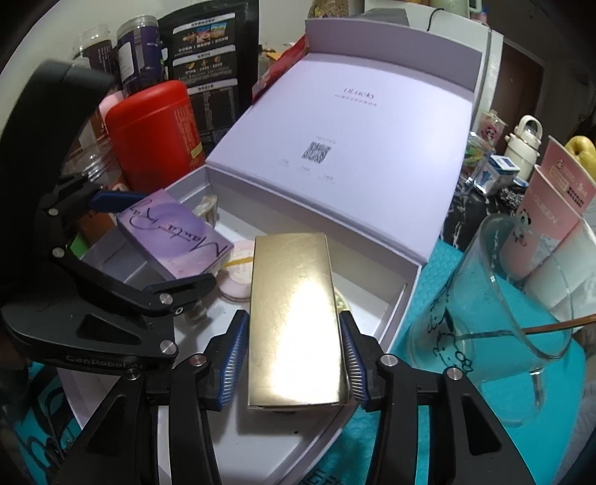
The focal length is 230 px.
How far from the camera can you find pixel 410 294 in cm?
12.2

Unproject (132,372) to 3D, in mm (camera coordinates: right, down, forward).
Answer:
(-60, 44, 62)

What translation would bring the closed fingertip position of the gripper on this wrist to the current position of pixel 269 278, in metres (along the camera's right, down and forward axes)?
(-0.014, -0.024, -0.007)

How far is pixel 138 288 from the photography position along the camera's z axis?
0.182 metres

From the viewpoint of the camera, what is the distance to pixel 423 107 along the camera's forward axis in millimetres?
156

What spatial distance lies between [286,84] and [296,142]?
0.340 ft

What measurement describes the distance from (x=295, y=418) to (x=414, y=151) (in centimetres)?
21.1

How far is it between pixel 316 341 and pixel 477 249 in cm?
8.6

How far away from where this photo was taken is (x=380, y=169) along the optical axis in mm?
154

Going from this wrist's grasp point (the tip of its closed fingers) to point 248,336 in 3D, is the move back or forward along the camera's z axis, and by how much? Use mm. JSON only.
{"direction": "back", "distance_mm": 23}

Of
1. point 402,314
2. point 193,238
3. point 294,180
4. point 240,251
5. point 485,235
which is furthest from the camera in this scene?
point 240,251

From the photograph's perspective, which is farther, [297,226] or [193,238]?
[297,226]

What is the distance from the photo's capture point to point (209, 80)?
214mm

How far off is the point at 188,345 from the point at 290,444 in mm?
103

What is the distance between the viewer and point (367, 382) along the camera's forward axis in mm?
68

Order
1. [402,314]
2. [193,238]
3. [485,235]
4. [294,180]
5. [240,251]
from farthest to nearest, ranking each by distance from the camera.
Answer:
[240,251] → [294,180] → [193,238] → [402,314] → [485,235]

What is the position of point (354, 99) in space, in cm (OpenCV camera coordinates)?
(5.9, -14.9, 17.9)

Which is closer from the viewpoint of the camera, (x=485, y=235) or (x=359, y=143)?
(x=485, y=235)

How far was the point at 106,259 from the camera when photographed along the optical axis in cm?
16.0

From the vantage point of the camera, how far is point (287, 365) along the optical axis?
93 mm

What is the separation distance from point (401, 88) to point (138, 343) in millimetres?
284

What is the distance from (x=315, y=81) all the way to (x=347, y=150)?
0.115 m

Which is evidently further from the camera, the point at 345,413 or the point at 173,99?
the point at 173,99

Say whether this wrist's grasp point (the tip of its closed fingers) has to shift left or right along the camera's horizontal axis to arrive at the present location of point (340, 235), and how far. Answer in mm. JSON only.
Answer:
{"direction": "right", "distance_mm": 33}

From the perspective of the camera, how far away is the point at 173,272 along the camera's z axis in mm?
127

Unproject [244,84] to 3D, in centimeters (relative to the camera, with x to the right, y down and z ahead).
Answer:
(-6.1, -21.6, 22.7)

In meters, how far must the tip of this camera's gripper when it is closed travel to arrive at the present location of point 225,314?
0.068
